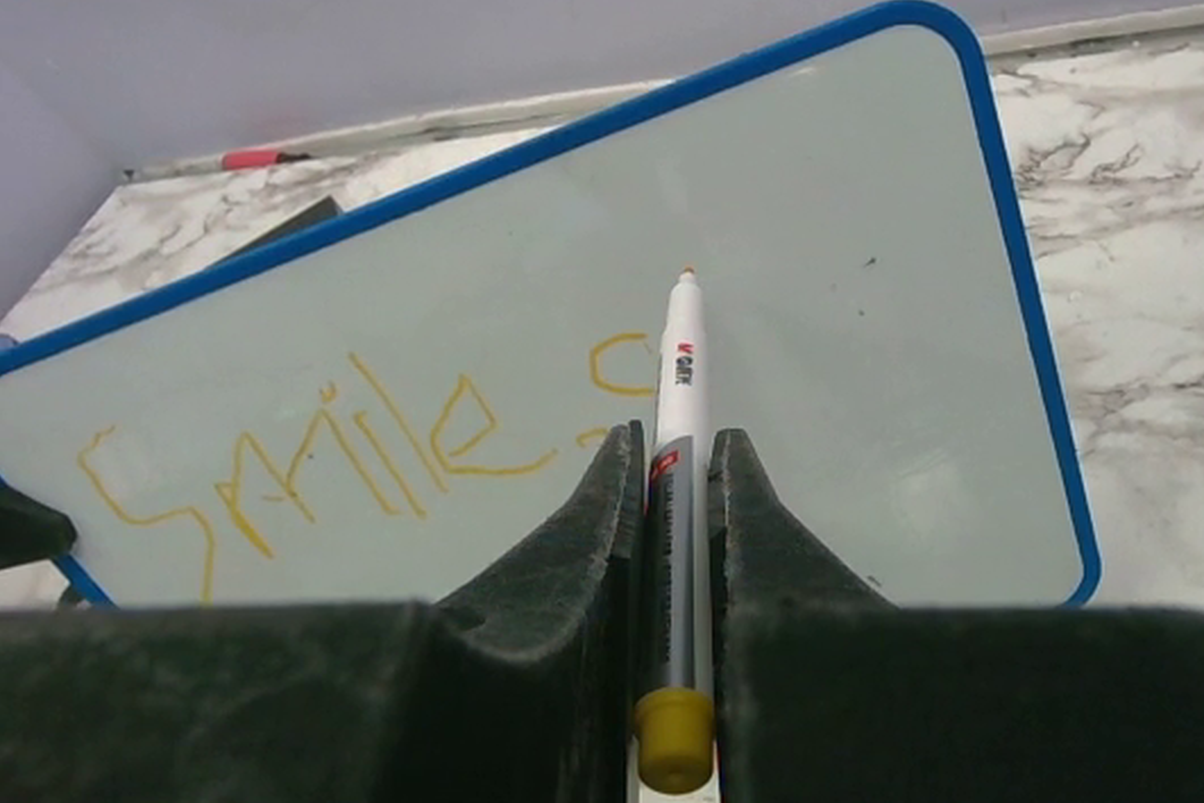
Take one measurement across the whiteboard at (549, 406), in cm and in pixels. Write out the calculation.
Physical size ≈ 28.8 cm
Endpoints: (76, 520), (1038, 289)
Size in the image = √((1038 - 76)² + (520 - 289)²) = 989 px
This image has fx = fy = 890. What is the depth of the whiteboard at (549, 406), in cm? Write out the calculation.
Distance from the camera = focal length × physical size / size in the image = 890 × 28.8 / 989 = 25.9 cm
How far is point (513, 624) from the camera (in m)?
0.074
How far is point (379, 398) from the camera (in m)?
0.250
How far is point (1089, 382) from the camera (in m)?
0.375
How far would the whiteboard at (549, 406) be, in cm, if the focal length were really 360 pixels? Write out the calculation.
Distance from the camera = focal length × physical size / size in the image = 360 × 28.8 / 989 = 10.5 cm
